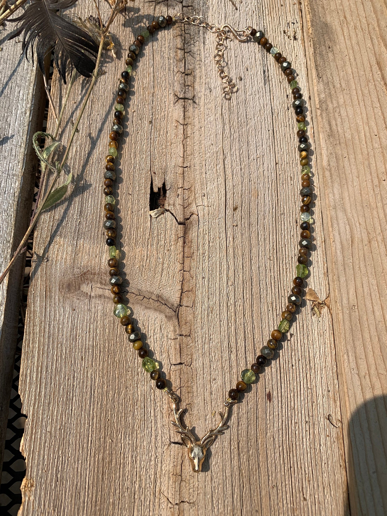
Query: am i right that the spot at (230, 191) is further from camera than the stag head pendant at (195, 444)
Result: Yes
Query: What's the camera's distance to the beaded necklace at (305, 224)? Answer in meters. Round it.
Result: 0.24 m from the camera.
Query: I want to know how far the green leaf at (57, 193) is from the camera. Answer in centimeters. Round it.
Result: That's 23 cm.
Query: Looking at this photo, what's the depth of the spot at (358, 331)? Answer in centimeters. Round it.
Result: The spot at (358, 331) sits about 21 cm away.
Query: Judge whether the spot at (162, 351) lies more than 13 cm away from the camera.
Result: Yes
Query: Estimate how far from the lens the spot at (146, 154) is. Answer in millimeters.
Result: Somewhere near 247 mm.
